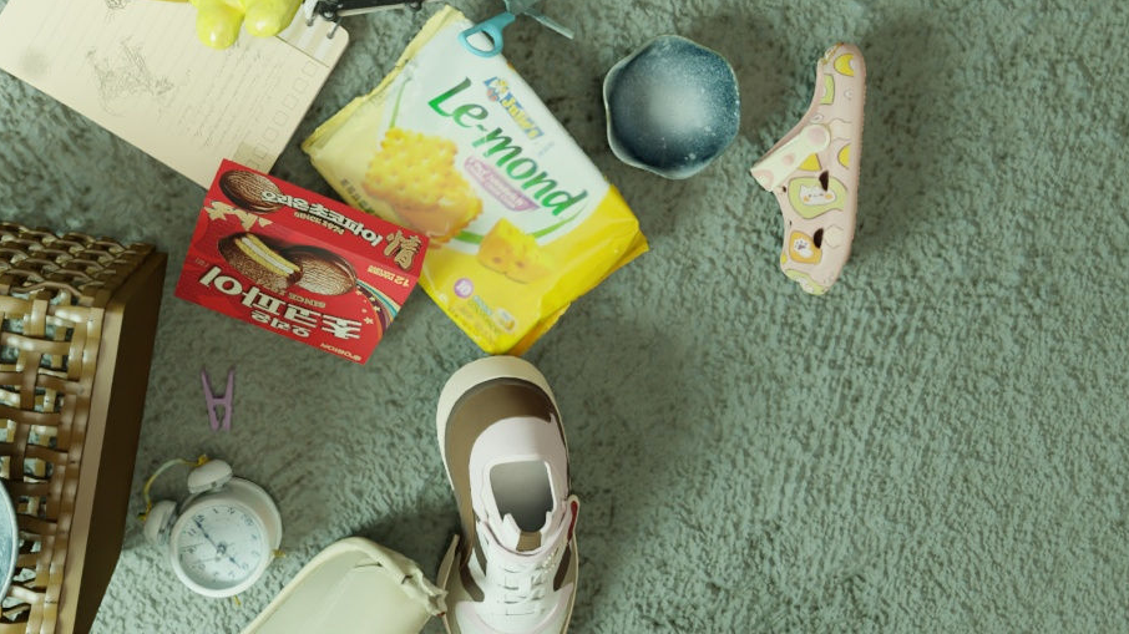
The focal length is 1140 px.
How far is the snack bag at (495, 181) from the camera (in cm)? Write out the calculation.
Edges: (386, 74), (584, 294)
Physical size across the view ~ 22.5 cm
Size in the image = sqrt((584 - 386)**2 + (294 - 74)**2) = 296 px
Distance = focal length * physical size / size in the image = 1140 * 22.5 / 296 = 86.7 cm
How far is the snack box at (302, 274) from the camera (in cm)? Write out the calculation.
Edges: (197, 221), (407, 298)
Physical size across the view ~ 16.2 cm
Size in the image = sqrt((407 - 197)**2 + (298 - 221)**2) = 224 px
Distance = focal length * physical size / size in the image = 1140 * 16.2 / 224 = 82.4 cm
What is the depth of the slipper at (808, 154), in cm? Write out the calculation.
Edges: (832, 46), (811, 295)
Physical size across the view ~ 19.6 cm
Size in the image = sqrt((832 - 811)**2 + (295 - 46)**2) = 250 px
Distance = focal length * physical size / size in the image = 1140 * 19.6 / 250 = 89.4 cm
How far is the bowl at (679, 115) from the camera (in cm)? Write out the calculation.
Edges: (670, 34), (670, 178)
Physical size across the view ~ 11.2 cm
Size in the image = 178 - 34 = 144 px
Distance = focal length * physical size / size in the image = 1140 * 11.2 / 144 = 88.7 cm
